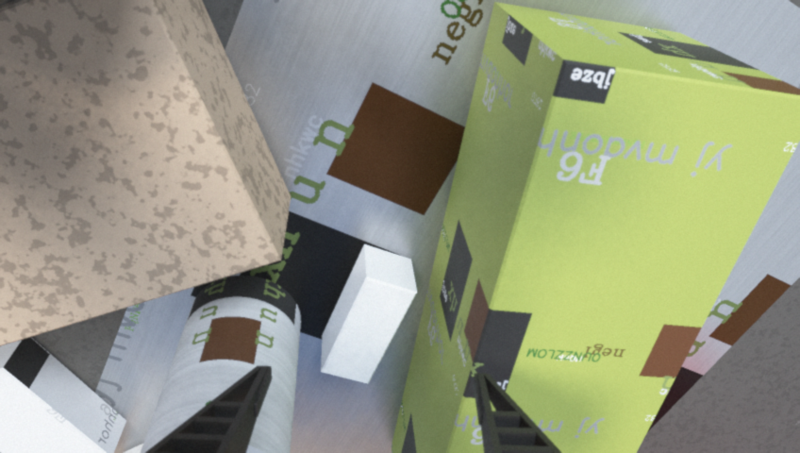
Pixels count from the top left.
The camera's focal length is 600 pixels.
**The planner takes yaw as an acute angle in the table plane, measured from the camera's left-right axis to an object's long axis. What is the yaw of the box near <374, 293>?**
about 67°

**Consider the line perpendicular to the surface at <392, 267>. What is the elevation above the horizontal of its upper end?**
about 0°

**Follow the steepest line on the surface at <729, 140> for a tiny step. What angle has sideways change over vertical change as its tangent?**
about 90°

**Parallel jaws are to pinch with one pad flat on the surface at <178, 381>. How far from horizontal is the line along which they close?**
about 0°

